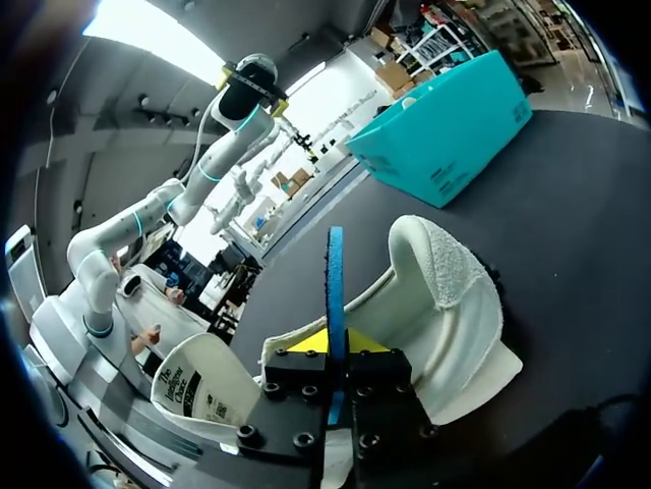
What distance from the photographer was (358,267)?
0.34 m

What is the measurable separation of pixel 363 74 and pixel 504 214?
4966 mm

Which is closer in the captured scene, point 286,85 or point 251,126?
point 251,126

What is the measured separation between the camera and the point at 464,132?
224 mm

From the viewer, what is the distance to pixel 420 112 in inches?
8.24

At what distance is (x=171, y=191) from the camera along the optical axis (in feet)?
1.73

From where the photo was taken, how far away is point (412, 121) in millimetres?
215

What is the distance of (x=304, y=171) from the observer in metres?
4.04

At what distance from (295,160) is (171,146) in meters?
2.69

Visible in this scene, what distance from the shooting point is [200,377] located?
0.275 feet

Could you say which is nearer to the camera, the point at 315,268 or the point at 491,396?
the point at 491,396

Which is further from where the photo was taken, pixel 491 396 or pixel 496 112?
pixel 496 112

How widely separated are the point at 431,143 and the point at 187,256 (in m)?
3.08

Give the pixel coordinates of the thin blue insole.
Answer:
(335, 271)

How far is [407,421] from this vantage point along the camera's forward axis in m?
0.05

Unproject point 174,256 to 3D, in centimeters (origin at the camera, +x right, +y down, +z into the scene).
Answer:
(-218.0, 7.0, 220.3)

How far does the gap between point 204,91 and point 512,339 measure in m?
4.38

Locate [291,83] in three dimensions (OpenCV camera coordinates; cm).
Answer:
(-102.6, -355.6, 342.2)
